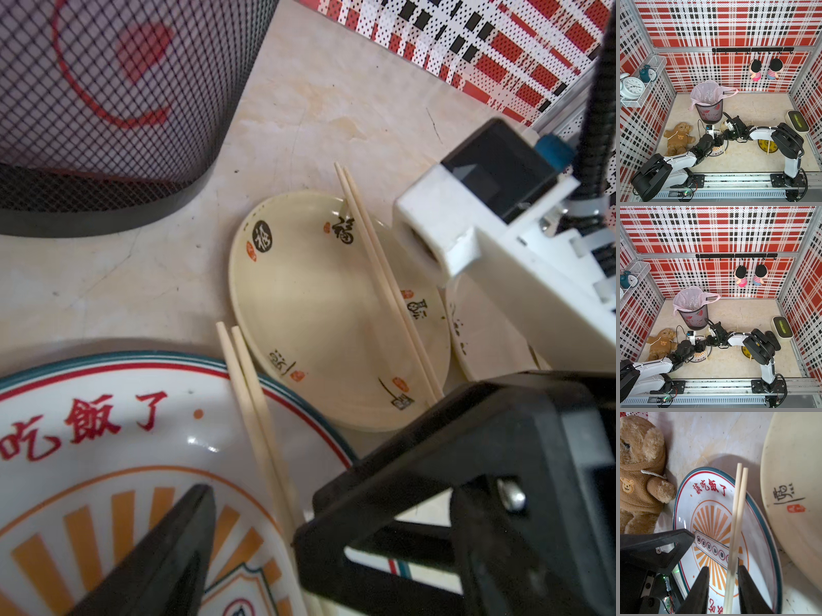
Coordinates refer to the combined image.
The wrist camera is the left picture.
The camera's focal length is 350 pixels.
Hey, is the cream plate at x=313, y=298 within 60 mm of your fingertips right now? no
